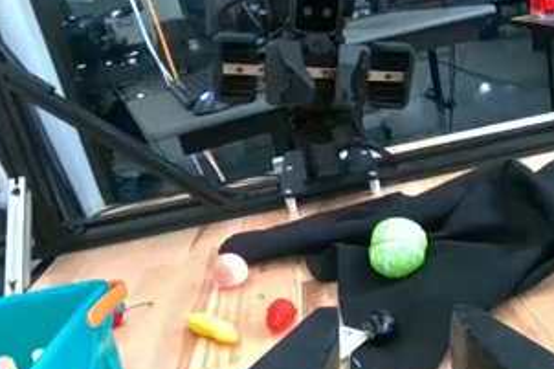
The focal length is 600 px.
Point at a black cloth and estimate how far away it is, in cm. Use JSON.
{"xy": [492, 217], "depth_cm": 53.8}
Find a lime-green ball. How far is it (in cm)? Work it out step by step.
Pixel: (398, 235)
Endpoints: (398, 219), (398, 278)
Apparent span = 278 − 219 = 59 px
Physical span ≈ 5.1 cm
Depth = focal length × physical span / apparent span = 600 × 5.1 / 59 = 51.9 cm
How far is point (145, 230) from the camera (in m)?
0.769
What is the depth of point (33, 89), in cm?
69.1
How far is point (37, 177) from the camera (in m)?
0.735
